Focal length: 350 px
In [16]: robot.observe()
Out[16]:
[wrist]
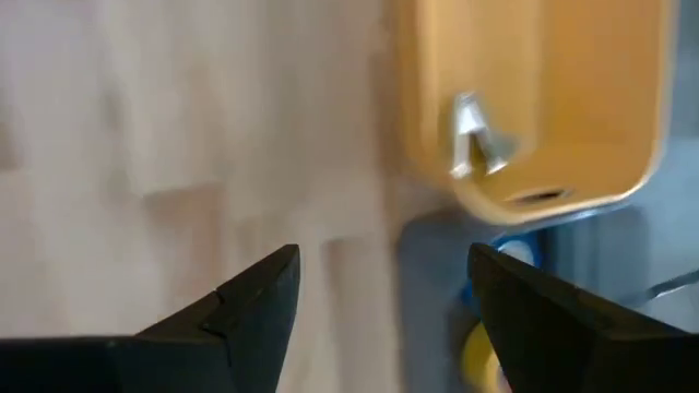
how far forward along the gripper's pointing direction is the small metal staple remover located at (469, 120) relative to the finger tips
Around 5.4 inches.
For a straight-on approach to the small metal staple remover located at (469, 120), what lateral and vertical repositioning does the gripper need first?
2.4 inches to the right, 0.8 inches up.
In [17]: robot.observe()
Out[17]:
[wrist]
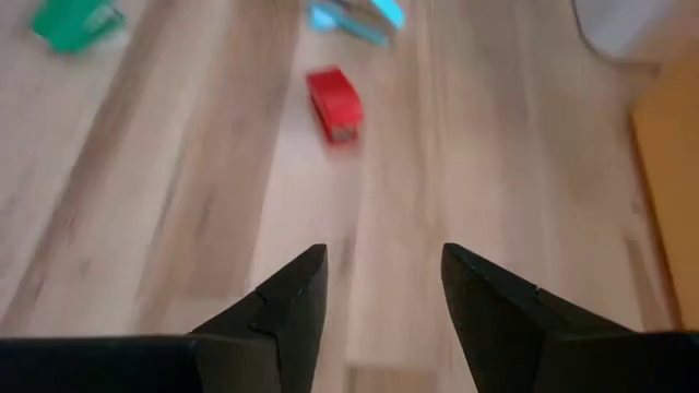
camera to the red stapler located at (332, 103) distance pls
Around 6.4 inches.
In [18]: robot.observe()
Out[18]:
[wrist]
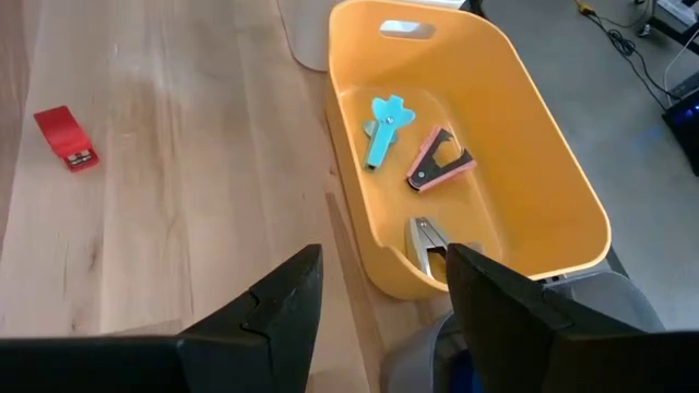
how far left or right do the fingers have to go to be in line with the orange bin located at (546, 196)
4.7 inches to the right.
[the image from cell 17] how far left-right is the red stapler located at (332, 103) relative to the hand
0.9 inches to the left.
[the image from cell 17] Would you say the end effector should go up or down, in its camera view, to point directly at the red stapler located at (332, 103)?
Up.
